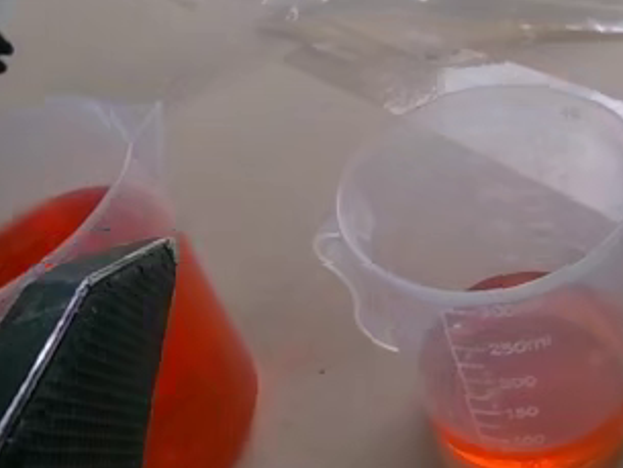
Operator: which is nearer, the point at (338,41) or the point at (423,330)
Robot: point at (423,330)
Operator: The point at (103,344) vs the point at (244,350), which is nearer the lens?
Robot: point at (103,344)
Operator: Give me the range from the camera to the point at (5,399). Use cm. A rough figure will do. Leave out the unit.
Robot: 7
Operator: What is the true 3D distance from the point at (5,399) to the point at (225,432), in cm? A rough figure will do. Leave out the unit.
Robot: 18
